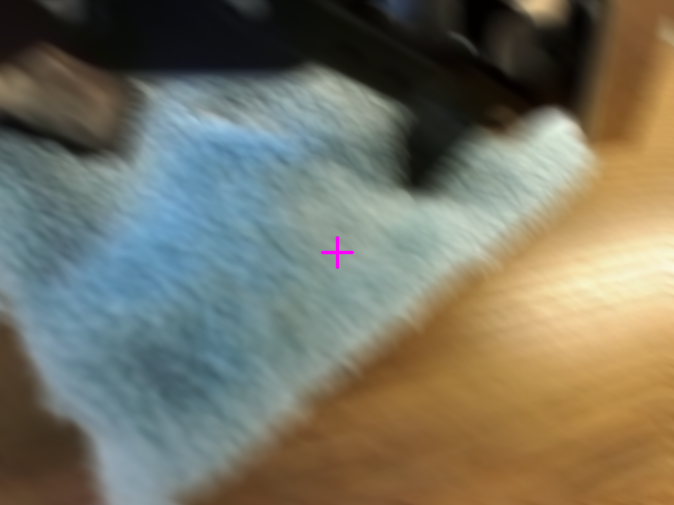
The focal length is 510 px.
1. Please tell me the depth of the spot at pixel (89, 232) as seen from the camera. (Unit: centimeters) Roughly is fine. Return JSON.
{"answer_cm": 12}
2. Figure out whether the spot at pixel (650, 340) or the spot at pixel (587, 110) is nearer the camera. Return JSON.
{"answer": "spot at pixel (587, 110)"}
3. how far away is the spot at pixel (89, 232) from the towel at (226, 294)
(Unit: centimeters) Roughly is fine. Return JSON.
{"answer_cm": 4}
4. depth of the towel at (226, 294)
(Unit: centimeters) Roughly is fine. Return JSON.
{"answer_cm": 11}
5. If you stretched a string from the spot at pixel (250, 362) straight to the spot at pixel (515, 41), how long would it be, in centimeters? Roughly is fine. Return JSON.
{"answer_cm": 8}
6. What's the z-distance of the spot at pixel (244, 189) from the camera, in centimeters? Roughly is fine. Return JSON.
{"answer_cm": 13}
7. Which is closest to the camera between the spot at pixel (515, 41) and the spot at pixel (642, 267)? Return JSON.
{"answer": "spot at pixel (515, 41)"}
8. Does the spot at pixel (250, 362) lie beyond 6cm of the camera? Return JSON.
{"answer": true}
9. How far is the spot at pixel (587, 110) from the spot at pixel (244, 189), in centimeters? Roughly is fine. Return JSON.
{"answer_cm": 8}
